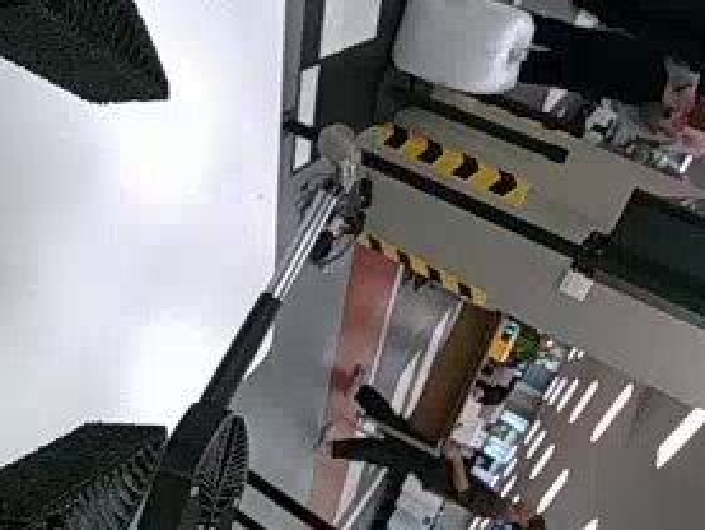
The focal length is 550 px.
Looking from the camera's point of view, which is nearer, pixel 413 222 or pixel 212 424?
pixel 212 424

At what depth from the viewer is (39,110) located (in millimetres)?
380

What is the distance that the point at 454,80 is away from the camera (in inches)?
92.65

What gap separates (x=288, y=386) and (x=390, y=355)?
2140 mm

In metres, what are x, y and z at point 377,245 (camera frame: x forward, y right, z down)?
(3.040, 0.144, -0.105)

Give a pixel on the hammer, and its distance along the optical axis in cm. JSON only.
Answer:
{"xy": [243, 347], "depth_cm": 35.6}

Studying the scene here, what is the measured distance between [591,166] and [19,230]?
2.695 metres

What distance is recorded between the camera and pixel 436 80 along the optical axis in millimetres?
2402

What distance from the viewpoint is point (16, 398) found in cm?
47.7

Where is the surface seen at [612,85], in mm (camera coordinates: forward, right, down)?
(3082, 1487, -1029)

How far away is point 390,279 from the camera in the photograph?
4419 millimetres

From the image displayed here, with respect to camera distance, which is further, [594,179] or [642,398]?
[642,398]

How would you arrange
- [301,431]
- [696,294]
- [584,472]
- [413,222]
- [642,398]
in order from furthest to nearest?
[584,472] → [642,398] → [301,431] → [413,222] → [696,294]

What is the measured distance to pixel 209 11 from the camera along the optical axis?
46.5 centimetres

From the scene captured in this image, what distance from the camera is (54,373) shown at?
0.504m

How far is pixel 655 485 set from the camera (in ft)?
15.725

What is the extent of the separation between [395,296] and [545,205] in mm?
2314

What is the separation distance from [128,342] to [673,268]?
154.5 cm
